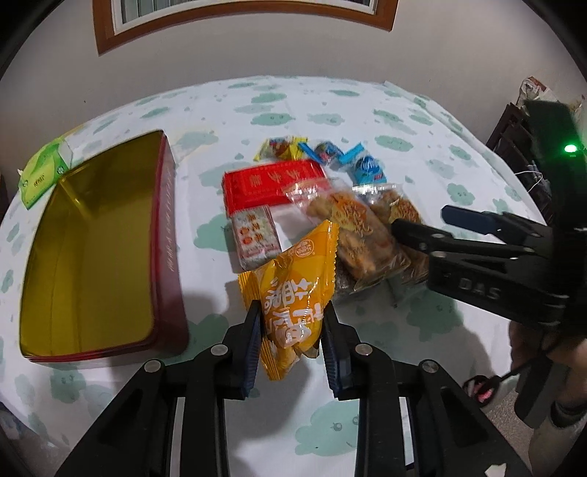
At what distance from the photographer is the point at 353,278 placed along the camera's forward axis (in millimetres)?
144

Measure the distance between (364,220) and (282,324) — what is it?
0.319ft

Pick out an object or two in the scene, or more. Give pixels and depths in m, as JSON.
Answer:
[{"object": "open toffee tin", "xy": [167, 235], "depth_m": 0.159}, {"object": "orange snack packet", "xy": [297, 289], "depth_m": 0.100}]

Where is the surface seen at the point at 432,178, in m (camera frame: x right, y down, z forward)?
(0.200, -0.101, 0.266)

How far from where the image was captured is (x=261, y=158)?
9.87 inches

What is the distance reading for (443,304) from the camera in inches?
6.67

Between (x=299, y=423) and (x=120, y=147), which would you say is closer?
(x=299, y=423)

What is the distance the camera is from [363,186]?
0.20 m

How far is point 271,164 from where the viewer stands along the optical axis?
227 millimetres

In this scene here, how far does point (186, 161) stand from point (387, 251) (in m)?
0.25

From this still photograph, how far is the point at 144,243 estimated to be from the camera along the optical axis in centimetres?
18.2

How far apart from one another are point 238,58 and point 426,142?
101.2 cm

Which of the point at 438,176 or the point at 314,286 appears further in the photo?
the point at 438,176

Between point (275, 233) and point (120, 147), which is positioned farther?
point (120, 147)

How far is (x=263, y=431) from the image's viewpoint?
0.377 ft

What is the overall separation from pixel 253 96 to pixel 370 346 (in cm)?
45.3

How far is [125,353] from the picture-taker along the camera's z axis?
95 mm

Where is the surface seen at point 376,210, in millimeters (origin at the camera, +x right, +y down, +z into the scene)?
(71, -33, 179)
